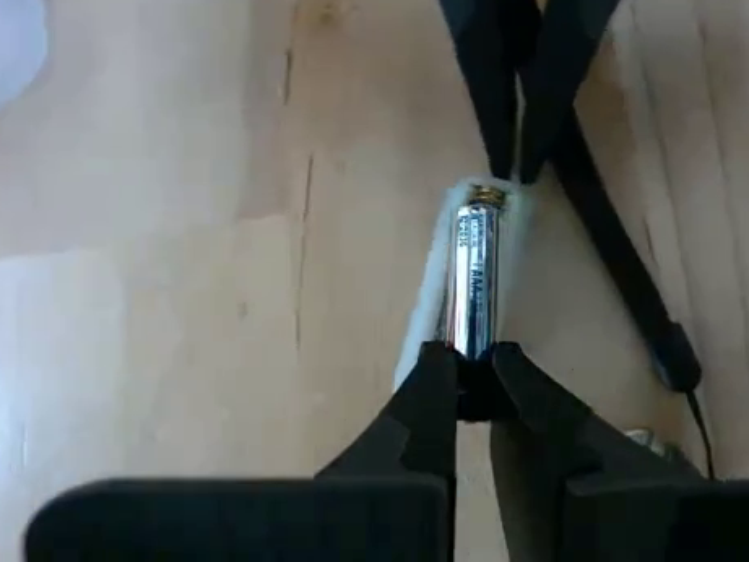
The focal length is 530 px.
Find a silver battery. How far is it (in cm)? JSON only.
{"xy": [467, 319], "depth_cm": 10.8}
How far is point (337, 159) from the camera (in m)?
0.14
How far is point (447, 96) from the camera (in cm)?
14.5
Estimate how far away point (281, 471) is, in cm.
13.1
